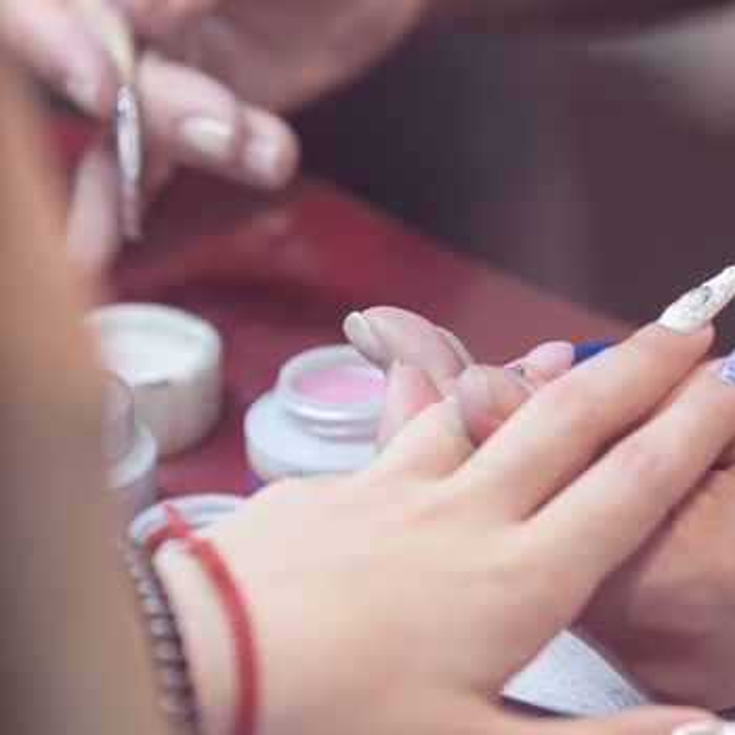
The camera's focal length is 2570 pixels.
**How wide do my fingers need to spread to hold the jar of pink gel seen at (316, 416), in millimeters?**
43

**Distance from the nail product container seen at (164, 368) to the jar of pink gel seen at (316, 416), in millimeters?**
63

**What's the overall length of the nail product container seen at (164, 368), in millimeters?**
42

